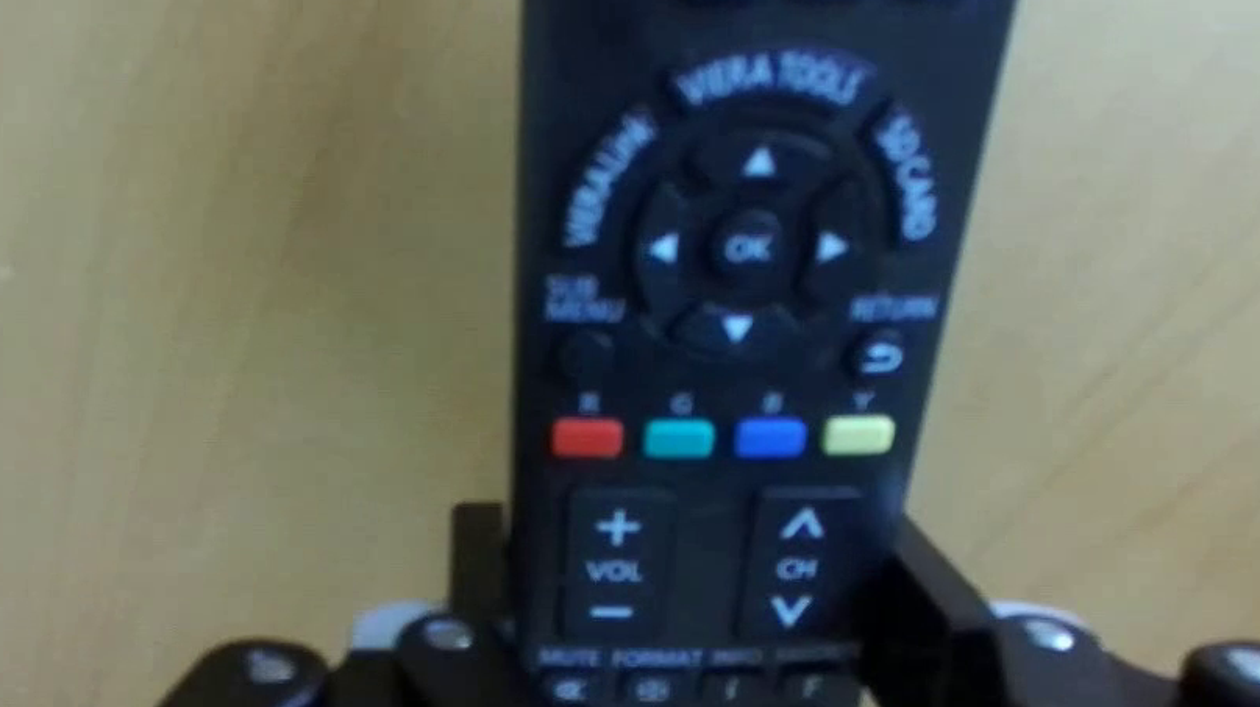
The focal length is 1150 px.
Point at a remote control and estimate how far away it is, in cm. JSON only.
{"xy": [768, 36], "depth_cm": 11.4}
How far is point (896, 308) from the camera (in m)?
0.128
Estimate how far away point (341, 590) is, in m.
0.206
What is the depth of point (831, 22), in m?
0.113
